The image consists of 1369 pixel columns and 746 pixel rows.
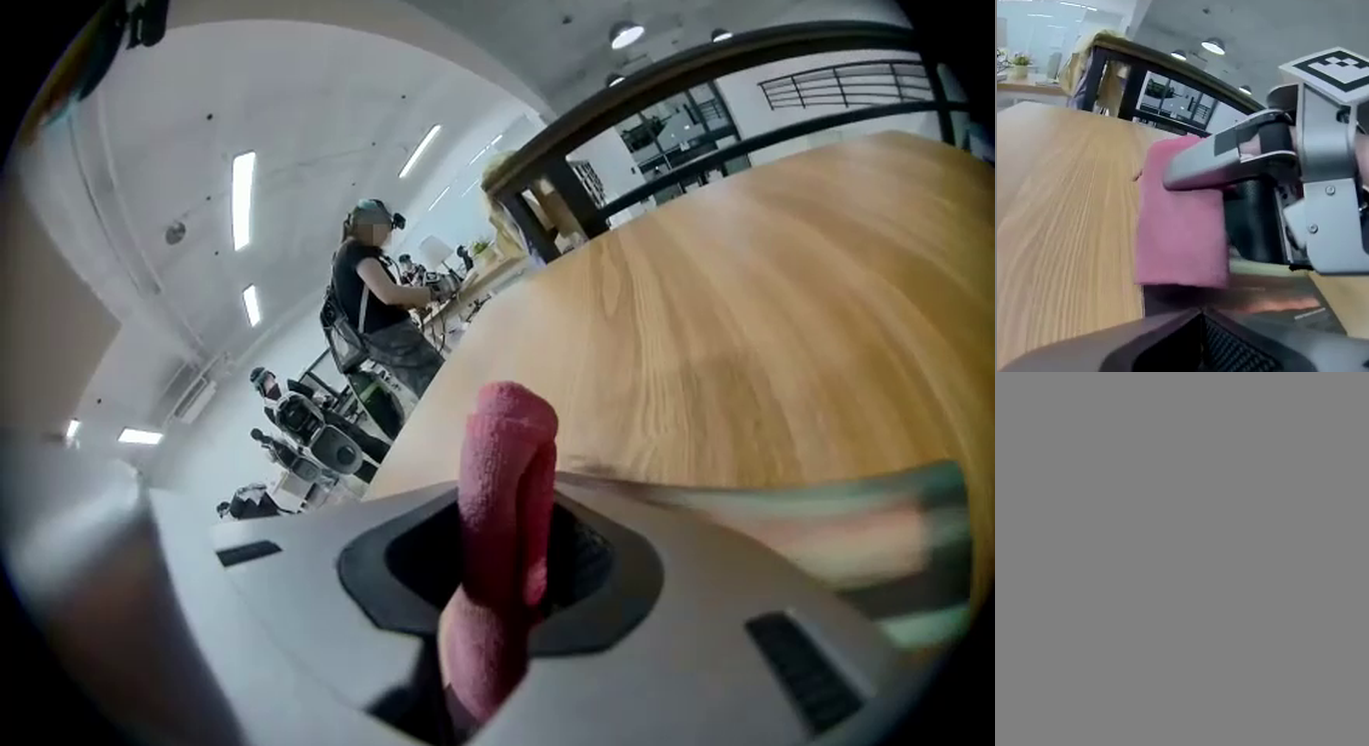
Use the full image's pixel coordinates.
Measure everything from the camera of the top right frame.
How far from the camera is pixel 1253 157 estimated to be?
0.396 feet

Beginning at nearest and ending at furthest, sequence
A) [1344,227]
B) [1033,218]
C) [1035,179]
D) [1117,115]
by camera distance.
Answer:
[1344,227] → [1033,218] → [1035,179] → [1117,115]

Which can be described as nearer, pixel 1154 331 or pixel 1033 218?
pixel 1154 331

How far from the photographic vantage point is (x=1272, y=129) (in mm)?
122

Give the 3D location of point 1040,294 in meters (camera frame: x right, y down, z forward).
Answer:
(-0.097, 0.068, 0.091)

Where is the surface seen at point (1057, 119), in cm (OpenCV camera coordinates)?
(-31.0, -17.3, 40.5)

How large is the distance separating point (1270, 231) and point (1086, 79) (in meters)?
0.778

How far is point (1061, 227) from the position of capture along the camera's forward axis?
0.148 meters

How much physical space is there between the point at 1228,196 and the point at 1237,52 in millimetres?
6340

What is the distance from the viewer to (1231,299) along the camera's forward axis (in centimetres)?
13.9

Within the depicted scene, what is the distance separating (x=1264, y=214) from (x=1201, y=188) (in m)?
0.057

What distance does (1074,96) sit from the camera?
0.647m

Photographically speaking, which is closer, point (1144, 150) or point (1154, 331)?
point (1154, 331)

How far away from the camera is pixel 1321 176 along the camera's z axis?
0.095m

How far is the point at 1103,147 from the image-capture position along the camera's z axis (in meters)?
0.342

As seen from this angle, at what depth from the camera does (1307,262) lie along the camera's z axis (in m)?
0.114

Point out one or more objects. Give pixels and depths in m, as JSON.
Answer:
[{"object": "cloth", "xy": [1179, 228], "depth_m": 0.138}]

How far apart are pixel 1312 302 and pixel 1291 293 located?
35 mm
